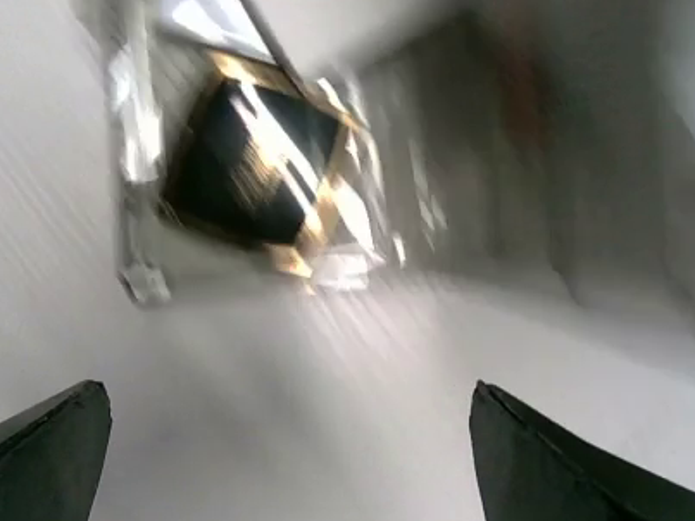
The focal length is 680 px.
Input: From where this photo was taken, how far away is pixel (504,9), in centimetres? Roughly is fine. Write numbers in words.
Output: Twenty-nine centimetres.
Input: If you measured straight from the compact located at (257,166) to pixel (363,254) with a ruler, what would you get, in centimetres? Roughly is fine. Write numbers in words.
Output: Six centimetres.
Input: camera to the compact located at (257,166) distance pls
Give it in centimetres. Roughly is fine. Write numbers in words.
Output: Twenty-five centimetres.
Input: Say how far pixel (21,169) is from pixel (690,385). Give it in centimetres. Roughly is fine. Write numbers in words.
Output: Thirty-one centimetres.
